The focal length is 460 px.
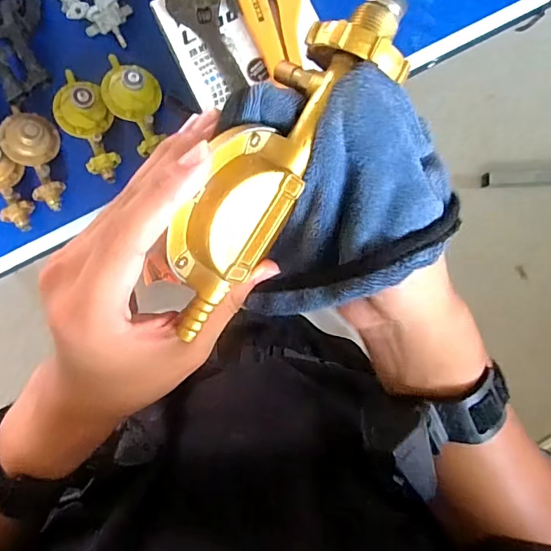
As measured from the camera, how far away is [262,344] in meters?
0.480

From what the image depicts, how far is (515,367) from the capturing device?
1.509 m

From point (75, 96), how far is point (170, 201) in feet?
1.767

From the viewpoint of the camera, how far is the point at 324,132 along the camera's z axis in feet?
0.648

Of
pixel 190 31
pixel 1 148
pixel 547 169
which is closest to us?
pixel 190 31

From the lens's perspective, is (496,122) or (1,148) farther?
(496,122)

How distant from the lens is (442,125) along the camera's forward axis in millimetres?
1534

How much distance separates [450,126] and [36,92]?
4.270ft

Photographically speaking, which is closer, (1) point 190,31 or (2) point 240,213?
(2) point 240,213

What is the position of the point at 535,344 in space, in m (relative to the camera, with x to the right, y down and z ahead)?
(0.793, 0.206, 1.504)

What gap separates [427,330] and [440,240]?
0.060 metres

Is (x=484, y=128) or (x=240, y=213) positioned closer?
(x=240, y=213)

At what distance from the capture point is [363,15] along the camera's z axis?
198 mm

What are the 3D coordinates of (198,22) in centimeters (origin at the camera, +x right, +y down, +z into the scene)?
(-9.6, -31.3, 54.4)

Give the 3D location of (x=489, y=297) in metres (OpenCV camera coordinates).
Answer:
(0.675, 0.066, 1.538)

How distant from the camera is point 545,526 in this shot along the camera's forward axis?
1.028 feet

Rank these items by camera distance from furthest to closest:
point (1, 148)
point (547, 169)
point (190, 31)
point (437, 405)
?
point (547, 169)
point (1, 148)
point (190, 31)
point (437, 405)

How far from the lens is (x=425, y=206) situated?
0.210 meters

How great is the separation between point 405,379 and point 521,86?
1516 mm

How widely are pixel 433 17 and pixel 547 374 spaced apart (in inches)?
47.91

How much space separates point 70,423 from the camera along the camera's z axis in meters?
0.234

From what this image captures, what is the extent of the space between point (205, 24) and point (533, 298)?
135.2cm

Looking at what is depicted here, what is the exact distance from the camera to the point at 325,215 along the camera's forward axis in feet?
0.734
